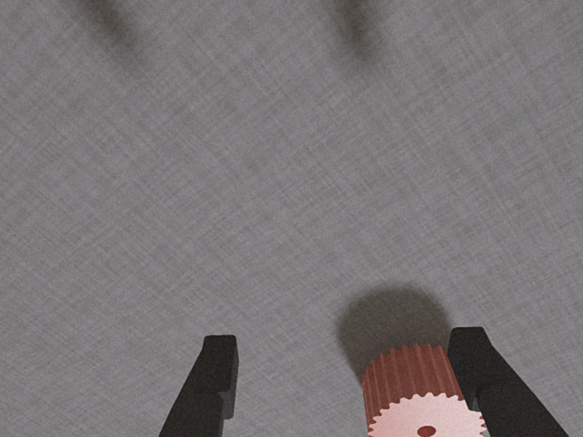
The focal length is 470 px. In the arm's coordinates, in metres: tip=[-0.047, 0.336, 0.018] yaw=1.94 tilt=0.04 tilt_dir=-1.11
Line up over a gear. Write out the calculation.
Gear: at (416, 396)
Where the gripper would land: (333, 241)
Offset right in the picture ≈ 0.024 m
Offset up in the picture ≈ -0.043 m
Picture right, in the arm's axes = (cos(yaw), sin(yaw)) = (cos(1.94), sin(1.94)) = (-0.361, 0.933)
Picture up, in the arm's axes = (-sin(yaw), cos(yaw)) = (-0.933, -0.361)
Move = offset right × picture right + offset up × picture up = 0.024 × (-0.361, 0.933) + (-0.043) × (-0.933, -0.361) = (0.031, 0.038) m
New position = tip + move = (-0.047, 0.336) + (0.031, 0.038) = (-0.016, 0.374) m
Length of the move = √(0.031² + 0.038²) = 0.049 m
Lined up to begin with (within 0.02 m)? 0.049 ≥ 0.02, so no
